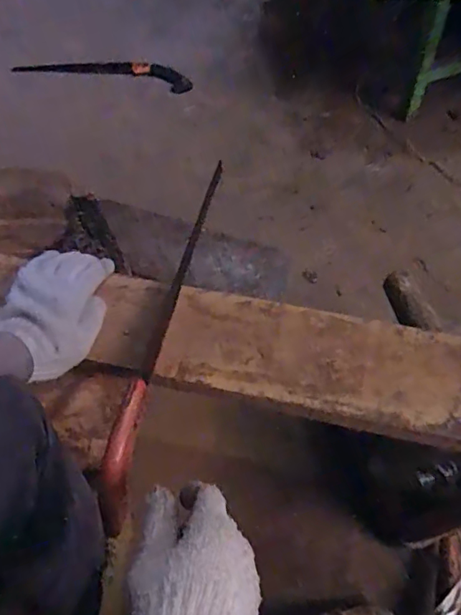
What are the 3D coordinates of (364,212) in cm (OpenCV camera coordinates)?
(33.6, -23.8, 121.8)

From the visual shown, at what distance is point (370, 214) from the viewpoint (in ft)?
4.00

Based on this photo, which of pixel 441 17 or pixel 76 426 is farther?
pixel 441 17

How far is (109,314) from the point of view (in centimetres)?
58.2

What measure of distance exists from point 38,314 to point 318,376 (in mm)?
316

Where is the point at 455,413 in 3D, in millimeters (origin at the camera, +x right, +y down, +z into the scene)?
(238, 111, 514)

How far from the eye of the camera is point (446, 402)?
0.52 m

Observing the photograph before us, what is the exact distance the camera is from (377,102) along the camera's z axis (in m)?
1.32

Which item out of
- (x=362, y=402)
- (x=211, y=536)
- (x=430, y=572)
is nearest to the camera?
(x=211, y=536)

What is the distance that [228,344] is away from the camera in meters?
0.56

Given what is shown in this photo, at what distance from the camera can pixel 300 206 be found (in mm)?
1243

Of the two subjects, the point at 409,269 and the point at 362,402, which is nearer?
the point at 362,402

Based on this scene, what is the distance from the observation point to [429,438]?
51.4cm

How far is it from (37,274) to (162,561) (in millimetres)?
370

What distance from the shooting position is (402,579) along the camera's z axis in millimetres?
784

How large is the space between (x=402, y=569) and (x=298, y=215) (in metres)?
0.80

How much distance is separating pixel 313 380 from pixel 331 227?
0.75 m

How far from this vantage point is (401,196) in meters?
1.22

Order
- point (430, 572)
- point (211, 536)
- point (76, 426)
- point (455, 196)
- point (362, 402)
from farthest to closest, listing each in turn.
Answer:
point (455, 196)
point (430, 572)
point (76, 426)
point (362, 402)
point (211, 536)

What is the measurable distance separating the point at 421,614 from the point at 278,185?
0.96 meters

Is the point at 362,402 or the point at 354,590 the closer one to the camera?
the point at 362,402

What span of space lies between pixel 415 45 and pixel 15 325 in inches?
45.17

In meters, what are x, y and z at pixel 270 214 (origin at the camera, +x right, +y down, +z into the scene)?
(0.102, -0.238, 1.251)
